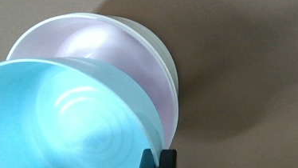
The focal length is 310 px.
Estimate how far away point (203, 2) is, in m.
0.21
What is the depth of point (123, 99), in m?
0.14
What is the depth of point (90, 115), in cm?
19.0
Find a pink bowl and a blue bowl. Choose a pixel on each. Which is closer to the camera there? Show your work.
Pink bowl: pixel (106, 40), depth ≈ 22.4 cm
Blue bowl: pixel (43, 133), depth ≈ 19.6 cm
Depths: 19.6 < 22.4
Answer: blue bowl
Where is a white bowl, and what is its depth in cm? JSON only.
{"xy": [168, 71], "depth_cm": 21.2}
